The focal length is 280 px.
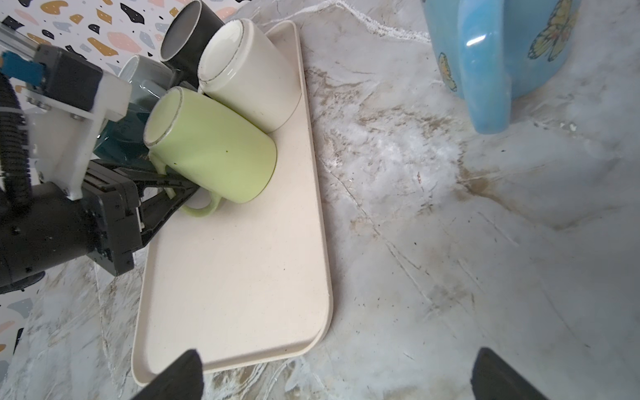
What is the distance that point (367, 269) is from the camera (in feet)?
0.702

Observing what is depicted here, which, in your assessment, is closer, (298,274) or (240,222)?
(298,274)

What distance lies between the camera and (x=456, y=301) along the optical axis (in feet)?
0.565

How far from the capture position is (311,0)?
388mm

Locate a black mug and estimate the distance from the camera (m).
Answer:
(189, 33), 0.310 m

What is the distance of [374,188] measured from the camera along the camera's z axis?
234 mm

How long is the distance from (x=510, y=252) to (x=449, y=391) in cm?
8.7

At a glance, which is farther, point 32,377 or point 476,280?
point 32,377

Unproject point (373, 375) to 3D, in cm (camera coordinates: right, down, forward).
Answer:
(3.8, 11.3, 18.7)

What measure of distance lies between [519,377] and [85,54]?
37.73 inches

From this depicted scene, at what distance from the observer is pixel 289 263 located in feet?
0.846

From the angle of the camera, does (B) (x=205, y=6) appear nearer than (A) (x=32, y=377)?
Yes

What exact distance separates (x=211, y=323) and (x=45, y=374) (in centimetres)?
40.3

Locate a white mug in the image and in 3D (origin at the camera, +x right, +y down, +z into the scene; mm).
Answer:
(248, 76), at (-68, -111, 275)

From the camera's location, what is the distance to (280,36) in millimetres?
395

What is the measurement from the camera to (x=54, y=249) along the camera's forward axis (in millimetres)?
201

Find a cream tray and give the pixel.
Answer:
[239, 286]

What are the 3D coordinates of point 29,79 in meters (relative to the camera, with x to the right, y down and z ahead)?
(-0.174, -0.067, 0.181)

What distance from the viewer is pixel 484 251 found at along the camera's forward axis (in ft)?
0.566

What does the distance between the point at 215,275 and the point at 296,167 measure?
0.142m
